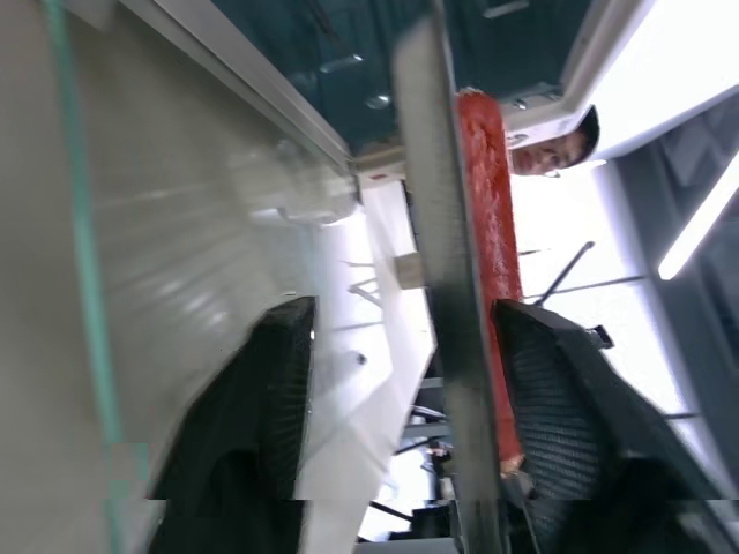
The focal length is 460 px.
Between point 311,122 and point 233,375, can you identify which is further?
point 311,122

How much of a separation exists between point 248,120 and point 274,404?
174mm

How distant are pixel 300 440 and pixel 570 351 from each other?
1.98 inches

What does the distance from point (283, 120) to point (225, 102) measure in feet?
0.193

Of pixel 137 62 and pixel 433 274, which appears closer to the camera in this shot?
pixel 433 274

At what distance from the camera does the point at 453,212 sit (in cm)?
7.4

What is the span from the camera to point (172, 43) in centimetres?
16.5

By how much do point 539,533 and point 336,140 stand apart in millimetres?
298

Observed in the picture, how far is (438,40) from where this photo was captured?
6.7cm

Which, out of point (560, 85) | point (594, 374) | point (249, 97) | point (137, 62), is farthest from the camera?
point (560, 85)

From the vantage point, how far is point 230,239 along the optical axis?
7.26 inches

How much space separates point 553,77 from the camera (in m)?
0.301

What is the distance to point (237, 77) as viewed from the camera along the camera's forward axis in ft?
0.673

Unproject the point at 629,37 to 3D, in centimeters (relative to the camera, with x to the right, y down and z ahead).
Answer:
(12.7, -11.8, 21.9)

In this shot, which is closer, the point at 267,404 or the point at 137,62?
the point at 267,404

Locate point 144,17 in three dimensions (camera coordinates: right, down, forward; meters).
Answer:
(-0.076, -0.088, 0.151)

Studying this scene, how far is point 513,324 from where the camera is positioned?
0.292 feet

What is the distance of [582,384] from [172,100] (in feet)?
0.526

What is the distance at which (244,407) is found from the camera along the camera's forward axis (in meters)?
0.068

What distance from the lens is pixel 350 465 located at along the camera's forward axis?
0.274 meters

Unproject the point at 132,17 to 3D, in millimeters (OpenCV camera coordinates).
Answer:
(-78, -86, 147)

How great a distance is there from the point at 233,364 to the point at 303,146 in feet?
0.723

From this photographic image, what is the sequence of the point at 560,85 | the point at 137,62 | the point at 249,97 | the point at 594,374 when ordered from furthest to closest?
1. the point at 560,85
2. the point at 249,97
3. the point at 137,62
4. the point at 594,374
